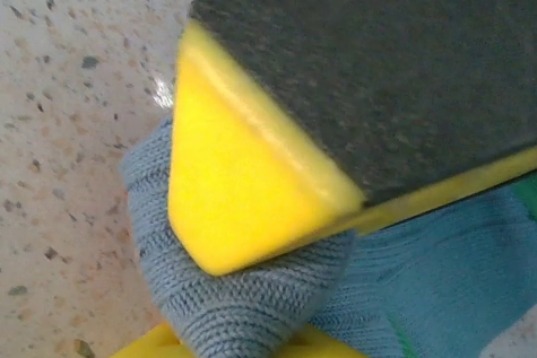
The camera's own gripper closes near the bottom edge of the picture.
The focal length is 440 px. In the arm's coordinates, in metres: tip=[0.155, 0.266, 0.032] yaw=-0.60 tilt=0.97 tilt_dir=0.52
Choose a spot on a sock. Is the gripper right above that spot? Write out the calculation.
Sock: at (237, 317)
Where the gripper would land: (240, 346)
Offset right in the picture ≈ -0.014 m
Offset up in the picture ≈ 0.004 m
Picture right, in the arm's axes = (cos(yaw), sin(yaw)) = (cos(-0.60), sin(-0.60)) = (0.825, -0.565)
Picture up, in the arm's axes = (-sin(yaw), cos(yaw)) = (0.565, 0.825)
Move = offset right × picture right + offset up × picture up = -0.014 × (0.825, -0.565) + 0.004 × (0.565, 0.825) = (-0.009, 0.011) m
New position = tip + move = (0.155, 0.266) + (-0.009, 0.011) = (0.146, 0.277) m
Distance to move = √((-0.009)² + 0.011²) = 0.014 m
Lined up (within 0.02 m)? 0.014 < 0.02, so yes
